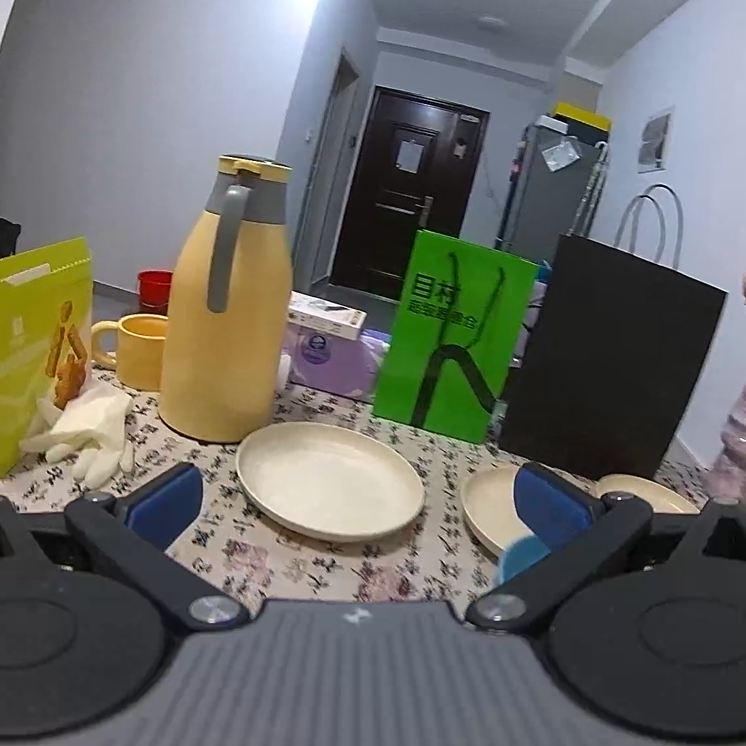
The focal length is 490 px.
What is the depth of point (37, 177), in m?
3.042
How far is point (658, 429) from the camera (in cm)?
63.6
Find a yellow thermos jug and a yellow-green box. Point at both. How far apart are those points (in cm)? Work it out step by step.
Yellow thermos jug: pixel (226, 311), depth ≈ 50.8 cm
Yellow-green box: pixel (14, 350), depth ≈ 38.5 cm
Gap in the image plane ≈ 19.3 cm
Depth gap = 50.8 - 38.5 = 12.3 cm
Total distance = sqrt(gap in the image plane^2 + depth gap^2) = sqrt(19.3^2 + 12.3^2) = 22.9 cm
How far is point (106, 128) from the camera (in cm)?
288.2
